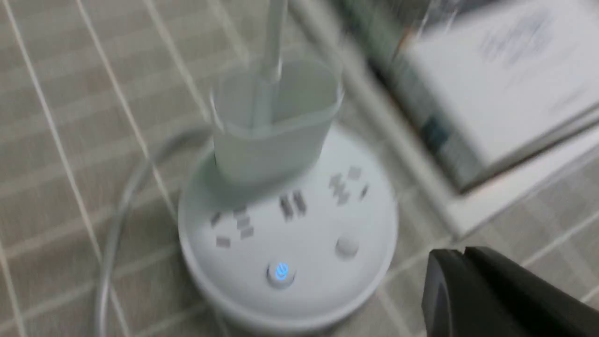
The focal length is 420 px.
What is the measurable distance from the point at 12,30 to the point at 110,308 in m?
0.239

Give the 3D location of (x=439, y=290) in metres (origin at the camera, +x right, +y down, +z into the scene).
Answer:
(0.034, 0.029, 0.104)

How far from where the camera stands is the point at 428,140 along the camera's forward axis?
0.325 m

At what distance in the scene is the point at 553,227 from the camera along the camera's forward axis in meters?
0.320

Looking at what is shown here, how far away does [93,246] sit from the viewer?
0.275 metres

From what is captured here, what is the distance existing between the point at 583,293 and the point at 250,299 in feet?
0.774

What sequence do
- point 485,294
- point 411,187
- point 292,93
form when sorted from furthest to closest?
point 411,187
point 292,93
point 485,294

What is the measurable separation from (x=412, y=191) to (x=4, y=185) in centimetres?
28.3

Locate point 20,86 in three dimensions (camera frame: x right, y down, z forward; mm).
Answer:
(-210, -65, 317)

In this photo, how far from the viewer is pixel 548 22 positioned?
0.364m

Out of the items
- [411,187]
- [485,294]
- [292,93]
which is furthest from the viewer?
[411,187]

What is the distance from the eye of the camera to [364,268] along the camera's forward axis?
0.254 m

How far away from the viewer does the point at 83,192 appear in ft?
0.950

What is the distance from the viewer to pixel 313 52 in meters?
0.354

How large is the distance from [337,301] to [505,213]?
0.159 meters

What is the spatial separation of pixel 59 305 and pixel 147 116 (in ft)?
0.465

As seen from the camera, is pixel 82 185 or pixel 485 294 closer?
pixel 485 294

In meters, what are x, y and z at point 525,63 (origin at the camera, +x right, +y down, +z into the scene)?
(0.179, -0.088, 0.340)

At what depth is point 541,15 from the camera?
0.366 metres

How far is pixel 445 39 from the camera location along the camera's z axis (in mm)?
336

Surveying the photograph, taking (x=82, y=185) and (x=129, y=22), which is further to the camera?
(x=129, y=22)

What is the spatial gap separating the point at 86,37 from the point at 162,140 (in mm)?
112

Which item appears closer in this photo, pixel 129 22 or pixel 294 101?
pixel 294 101
